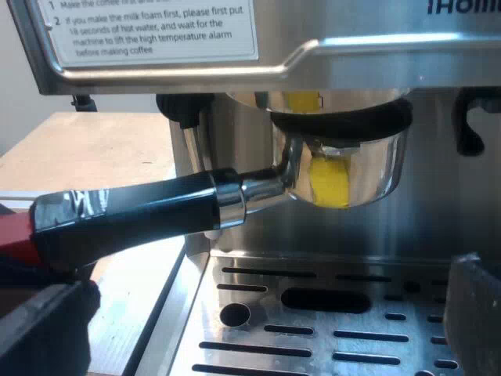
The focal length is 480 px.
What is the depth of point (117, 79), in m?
0.164
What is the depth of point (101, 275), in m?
0.351
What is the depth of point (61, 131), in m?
0.682
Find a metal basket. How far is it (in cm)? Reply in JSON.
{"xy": [352, 172], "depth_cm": 20.4}
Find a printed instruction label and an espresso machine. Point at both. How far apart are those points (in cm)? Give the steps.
Printed instruction label: at (149, 27), depth ≈ 15.3 cm
Espresso machine: at (376, 55), depth ≈ 14.6 cm
Gap across the image ≈ 7.1 cm
Depth gap = 15.3 − 14.6 = 0.7 cm
Straight-line distance = √(gap across the image² + depth gap²) = √(7.1² + 0.7²) = 7.1 cm
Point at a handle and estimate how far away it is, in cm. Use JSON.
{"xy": [125, 219], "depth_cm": 19.3}
